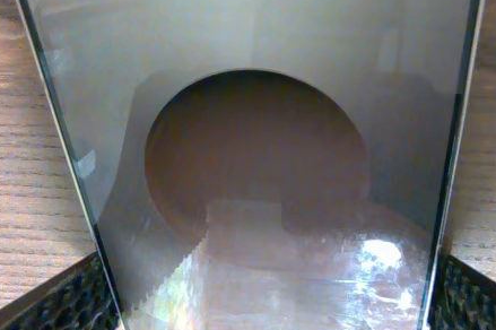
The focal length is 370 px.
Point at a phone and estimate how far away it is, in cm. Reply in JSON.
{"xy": [254, 62], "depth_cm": 7.0}
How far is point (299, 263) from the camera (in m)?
0.09
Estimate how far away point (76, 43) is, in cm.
7.0
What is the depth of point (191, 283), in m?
0.09
